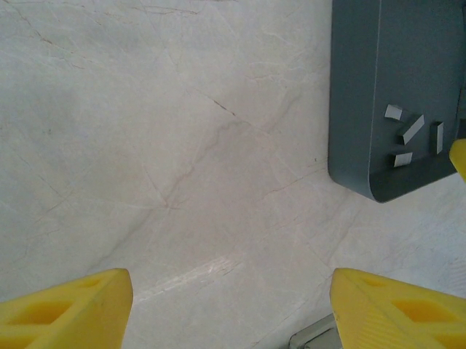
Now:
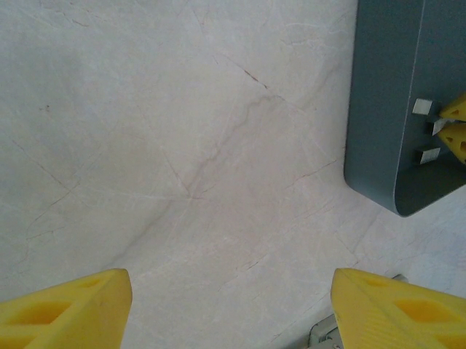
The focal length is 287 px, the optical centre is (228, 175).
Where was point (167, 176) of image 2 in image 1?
[147, 188]
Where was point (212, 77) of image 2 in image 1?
[186, 106]
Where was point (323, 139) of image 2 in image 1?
[289, 159]
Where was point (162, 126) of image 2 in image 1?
[143, 146]
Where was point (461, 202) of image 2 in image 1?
[435, 219]
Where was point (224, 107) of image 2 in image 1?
[197, 131]
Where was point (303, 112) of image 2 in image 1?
[269, 135]
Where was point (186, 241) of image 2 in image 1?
[165, 246]
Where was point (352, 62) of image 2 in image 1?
[311, 92]
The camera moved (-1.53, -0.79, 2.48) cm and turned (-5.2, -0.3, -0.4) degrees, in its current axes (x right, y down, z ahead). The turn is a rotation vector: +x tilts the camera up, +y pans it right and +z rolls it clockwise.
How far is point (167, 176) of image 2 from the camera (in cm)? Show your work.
Match in image 1: (147, 188)
Lens distortion: small
With the camera's turn undone = (147, 188) rotated by (5.2, 0.3, 0.4) degrees = (149, 161)
Disparity in x = 149 - 167 = -18 px
Pixels from centre = 149 - 228 = -79 px
Depth = (focal length * move right - pixels from centre * move ahead) / disparity = (287 * (-1.53) - (-79) * 2.48) / (-18) = (-439.11 - (-195.92)) / (-18) = -243.19 / (-18) = 13.5 cm
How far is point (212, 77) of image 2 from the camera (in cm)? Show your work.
Match in image 1: (186, 106)
Lens distortion: small
With the camera's turn undone = (186, 106) rotated by (5.2, 0.3, 0.4) degrees = (187, 78)
Disparity in x = 187 - 212 = -25 px
Pixels from centre = 187 - 228 = -41 px
Depth = (focal length * move right - pixels from centre * move ahead) / disparity = (287 * (-1.53) - (-41) * 2.48) / (-25) = (-439.11 - (-101.68)) / (-25) = -337.43 / (-25) = 13.5 cm
